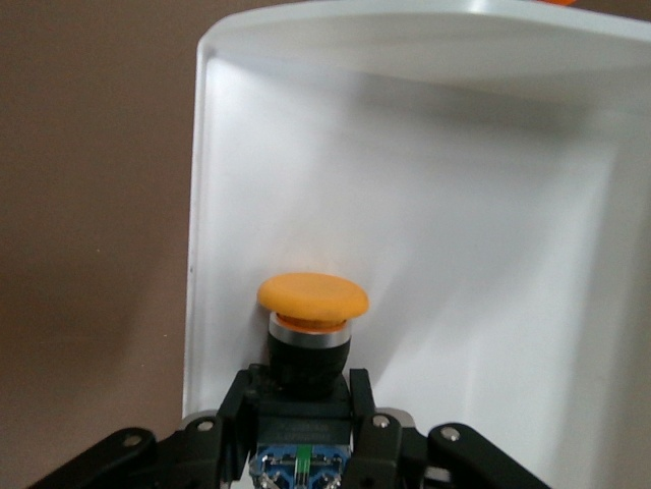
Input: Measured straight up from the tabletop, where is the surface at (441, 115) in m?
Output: 0.207 metres.
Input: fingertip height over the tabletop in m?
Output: 0.212 metres.
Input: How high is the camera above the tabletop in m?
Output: 0.362 metres.
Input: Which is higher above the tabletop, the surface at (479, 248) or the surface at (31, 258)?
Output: The surface at (479, 248).
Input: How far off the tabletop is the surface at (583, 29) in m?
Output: 0.263 metres.
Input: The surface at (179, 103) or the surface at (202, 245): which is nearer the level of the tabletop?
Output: The surface at (179, 103).
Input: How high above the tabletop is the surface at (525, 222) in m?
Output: 0.208 metres.
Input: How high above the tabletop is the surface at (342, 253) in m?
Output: 0.205 metres.
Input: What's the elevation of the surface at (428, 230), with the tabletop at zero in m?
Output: 0.207 metres.
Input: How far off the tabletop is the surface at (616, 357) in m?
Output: 0.216 metres.
